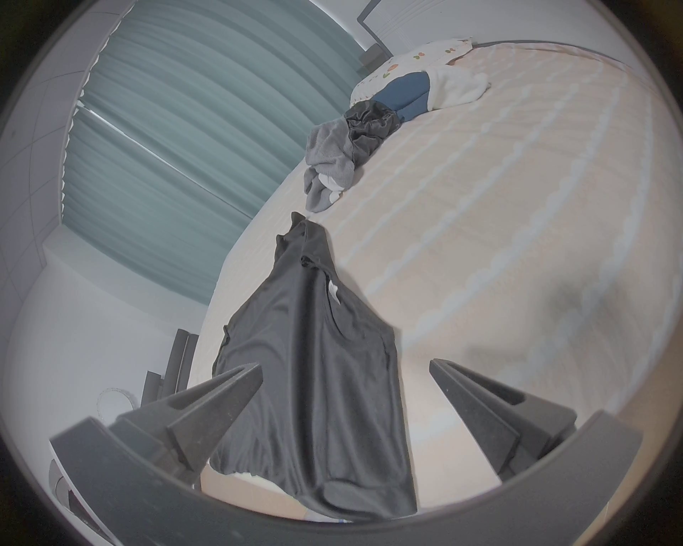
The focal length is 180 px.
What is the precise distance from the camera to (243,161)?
1.258 m

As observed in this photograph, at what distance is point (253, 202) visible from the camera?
152.7cm

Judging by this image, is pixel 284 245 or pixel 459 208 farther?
pixel 284 245

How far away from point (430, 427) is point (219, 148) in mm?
1840

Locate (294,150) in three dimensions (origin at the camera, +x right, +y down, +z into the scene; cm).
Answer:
(-37.6, -99.6, 129.7)

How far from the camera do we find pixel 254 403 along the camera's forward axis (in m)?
0.261

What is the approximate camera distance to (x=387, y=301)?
19.3 centimetres

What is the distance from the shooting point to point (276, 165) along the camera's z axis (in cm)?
135.2

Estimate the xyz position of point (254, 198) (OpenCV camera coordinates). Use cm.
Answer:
(-78.3, -67.2, 150.3)

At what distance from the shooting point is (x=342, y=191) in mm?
388

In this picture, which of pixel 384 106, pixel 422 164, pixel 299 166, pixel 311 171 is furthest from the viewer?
pixel 299 166

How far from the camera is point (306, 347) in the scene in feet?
0.778

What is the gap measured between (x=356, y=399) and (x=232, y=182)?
177.8 cm

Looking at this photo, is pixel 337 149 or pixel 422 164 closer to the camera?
pixel 422 164

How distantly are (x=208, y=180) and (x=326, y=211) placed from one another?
5.146ft

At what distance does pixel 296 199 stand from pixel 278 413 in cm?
62.2

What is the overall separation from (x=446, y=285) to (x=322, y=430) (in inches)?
7.72

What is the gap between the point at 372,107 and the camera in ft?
1.128

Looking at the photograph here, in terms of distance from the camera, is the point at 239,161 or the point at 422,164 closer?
the point at 422,164

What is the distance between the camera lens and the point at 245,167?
1.297 meters

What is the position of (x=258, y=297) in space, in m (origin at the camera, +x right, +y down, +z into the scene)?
(-0.206, 0.060, 0.435)

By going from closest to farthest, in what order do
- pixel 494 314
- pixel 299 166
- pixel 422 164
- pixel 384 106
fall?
pixel 494 314
pixel 422 164
pixel 384 106
pixel 299 166

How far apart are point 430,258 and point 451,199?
0.080 m
